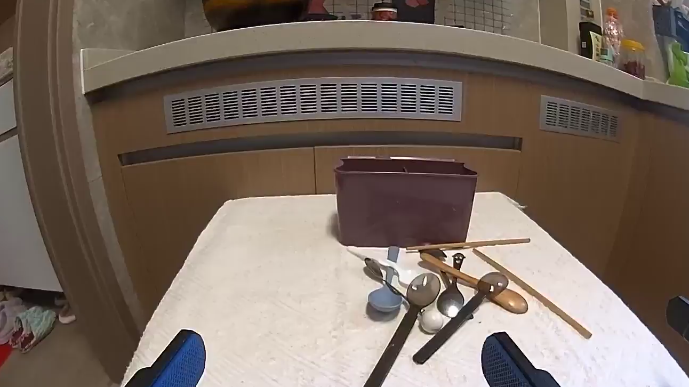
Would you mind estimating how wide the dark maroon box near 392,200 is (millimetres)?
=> 179 mm or so.
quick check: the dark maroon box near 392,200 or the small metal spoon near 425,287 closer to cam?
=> The small metal spoon is in front.
